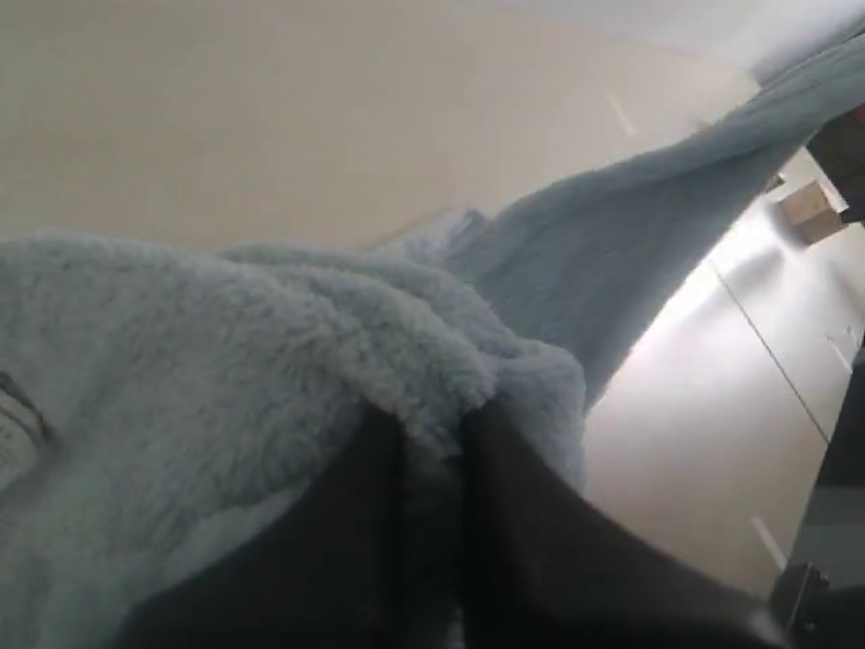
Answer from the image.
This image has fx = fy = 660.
[request] Can u tell how long the small box at (808, 212) is
[reply] Best guess, 0.1m.
[request] Camera distance of the small box at (808, 212)?
[reply] Around 1.3m.
